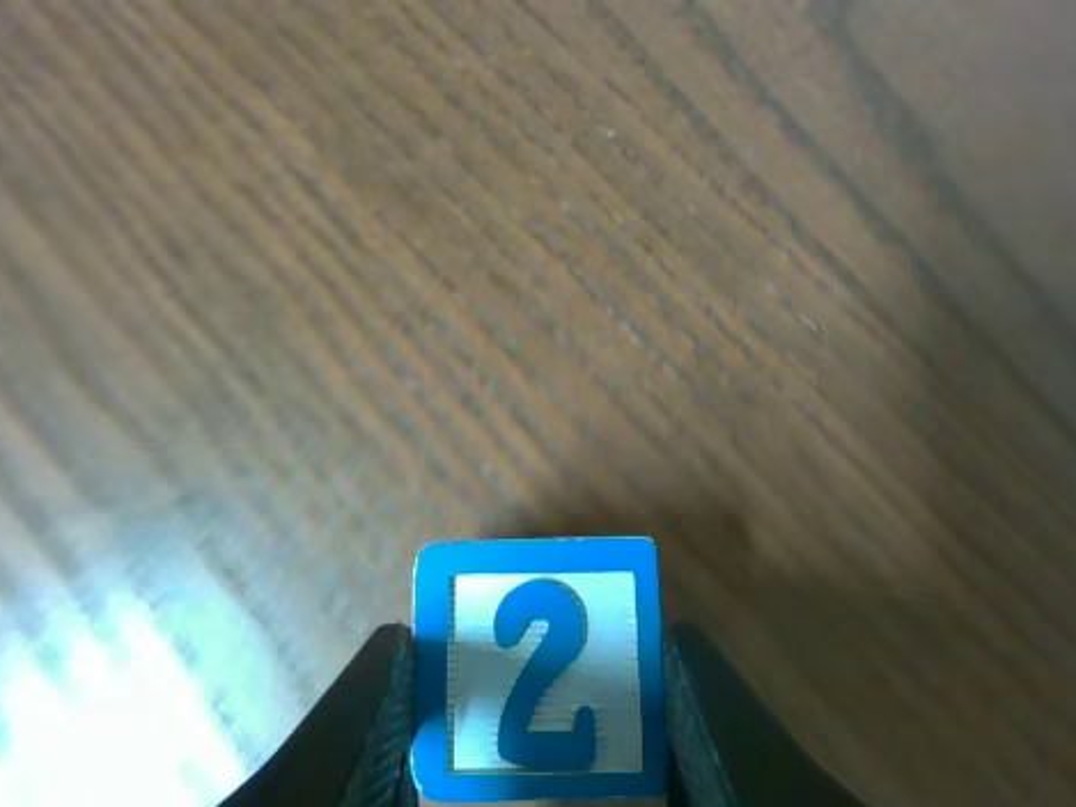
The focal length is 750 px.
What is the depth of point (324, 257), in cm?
13.6
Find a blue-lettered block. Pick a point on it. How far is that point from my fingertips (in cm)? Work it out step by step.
Where the fingertips would meet: at (525, 682), depth ≈ 9.5 cm
Blue-lettered block: at (538, 608), depth ≈ 8.7 cm
Forward = object depth - fingertip depth = 8.7 - 9.5 = -0.8 cm
Right of the fingertips ≈ 0.1 cm
Down from the fingertips ≈ -1.1 cm
Total distance = √(forward² + right² + down²) = √((-0.8)² + 0.1² + (-1.1)²) = 1.4 cm
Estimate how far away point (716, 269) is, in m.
0.14
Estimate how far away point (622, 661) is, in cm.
8.6
